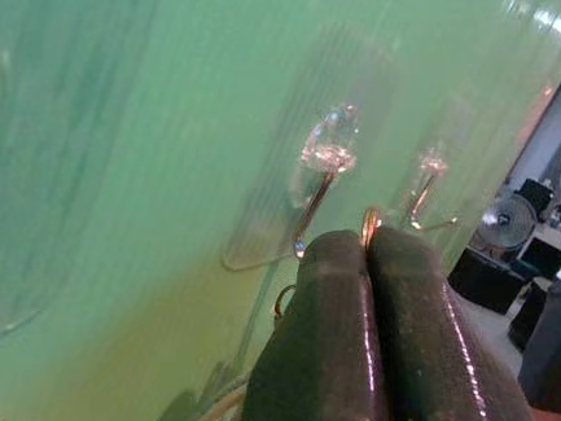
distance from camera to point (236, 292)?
12.2 cm from the camera.
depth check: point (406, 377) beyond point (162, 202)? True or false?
False
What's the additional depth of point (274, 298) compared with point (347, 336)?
Roughly 7.5 cm.
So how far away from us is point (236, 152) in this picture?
Depth: 9.4 cm.
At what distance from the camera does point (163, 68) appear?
Estimated at 7.1 cm.
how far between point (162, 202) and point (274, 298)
Roughly 6.3 cm in a straight line.
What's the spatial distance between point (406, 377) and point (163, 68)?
approx 5.0 cm
